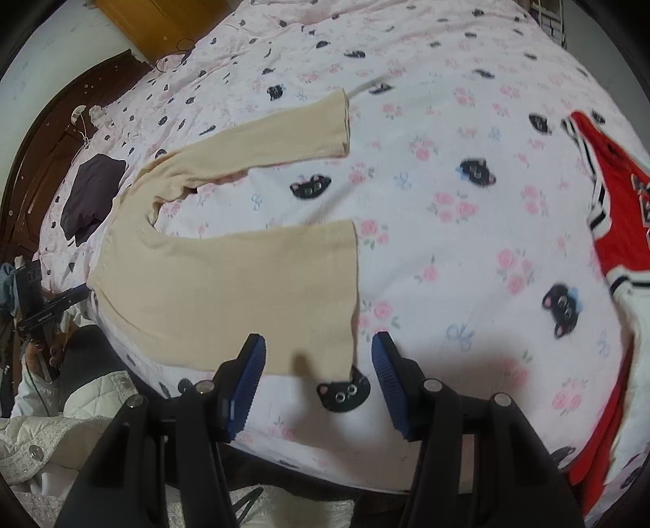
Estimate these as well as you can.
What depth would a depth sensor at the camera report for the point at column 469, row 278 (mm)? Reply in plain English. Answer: The estimated depth of the point at column 469, row 278 from the camera is 127 millimeters.
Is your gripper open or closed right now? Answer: My gripper is open.
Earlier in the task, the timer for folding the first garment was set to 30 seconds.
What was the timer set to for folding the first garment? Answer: It was set to 30 seconds.
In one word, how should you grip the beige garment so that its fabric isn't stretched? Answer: Gently
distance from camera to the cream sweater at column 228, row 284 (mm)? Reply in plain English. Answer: By my estimate, the cream sweater at column 228, row 284 is 183 millimeters from the camera.
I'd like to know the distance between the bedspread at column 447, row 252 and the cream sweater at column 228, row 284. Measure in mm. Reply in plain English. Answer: The real-world distance between the bedspread at column 447, row 252 and the cream sweater at column 228, row 284 is approximately 155 millimeters.
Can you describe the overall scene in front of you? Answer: I'm looking at a bed covered by a white sheet printed with pink flowers and black cat faces. A beige long-sleeved garment is spread out on it, with a dark bundled cloth to the left and a red and white garment on the right. Another black gripper-like device is visible at the left edge, with a hand near it.
